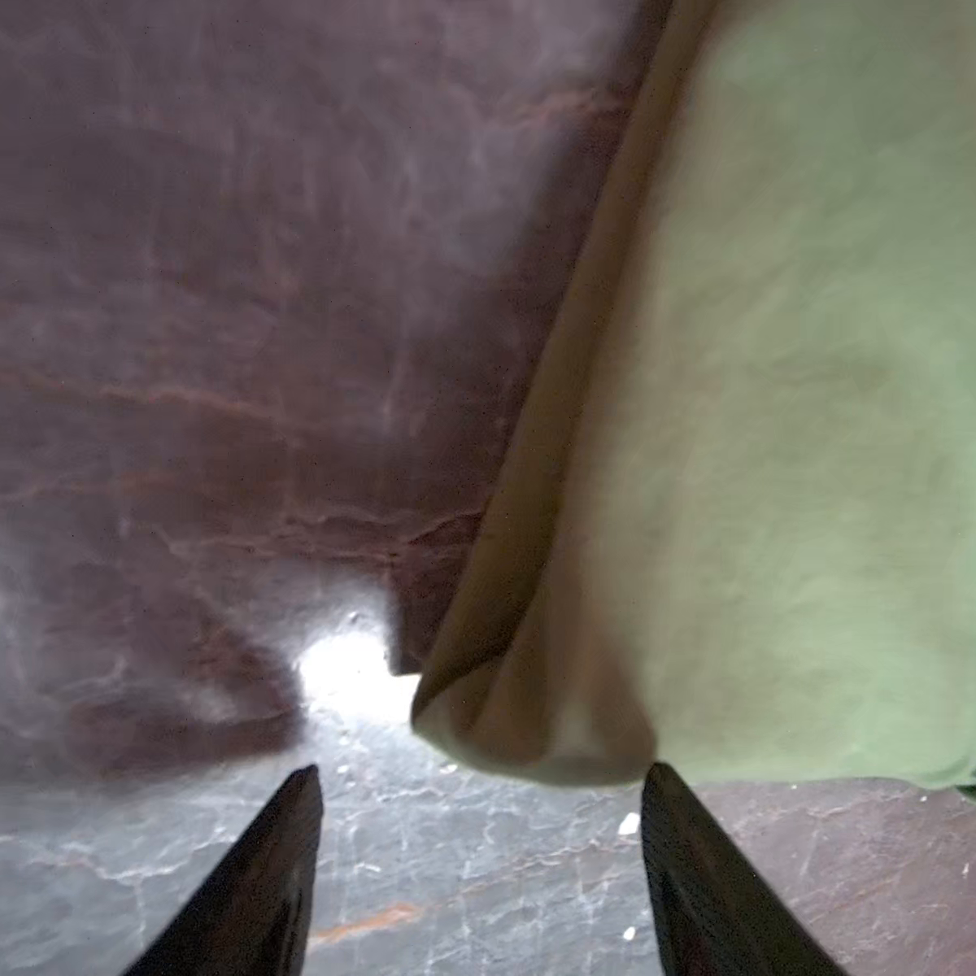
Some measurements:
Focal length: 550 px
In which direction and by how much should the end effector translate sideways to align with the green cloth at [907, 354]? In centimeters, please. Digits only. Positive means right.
7.8
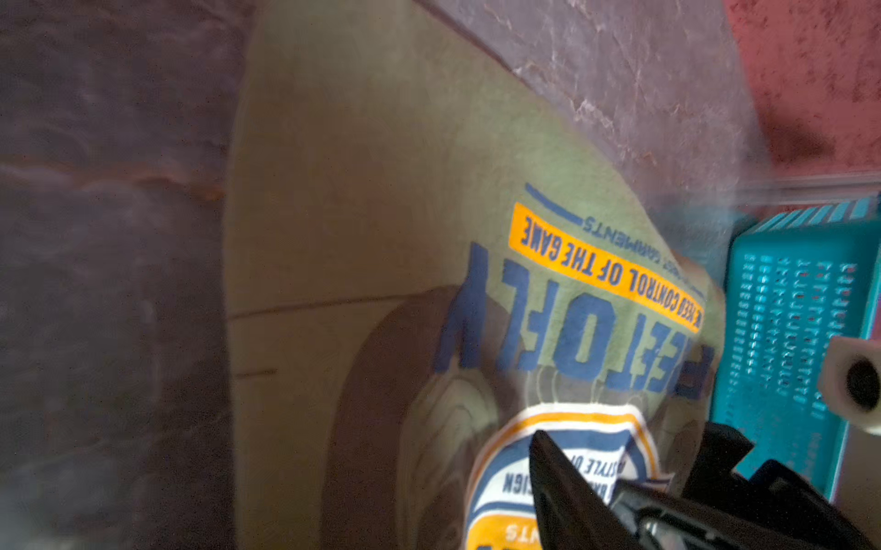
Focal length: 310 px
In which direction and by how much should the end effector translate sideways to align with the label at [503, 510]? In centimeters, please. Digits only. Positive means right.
2.5
